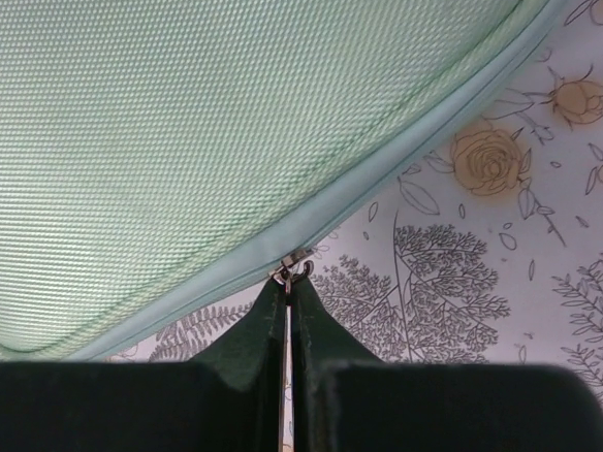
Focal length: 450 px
> Range to the point at 358,269? Tell me briefly.
Somewhere near 0.204 m.
> I'd like to know the distance between the point at 383,37 and the point at 496,117. Tell me briefly.
That's roughly 0.099 m.
> Depth-wise, the point at 339,206 or the point at 580,283: which comes first? Tell me briefly.
The point at 339,206 is the nearer one.
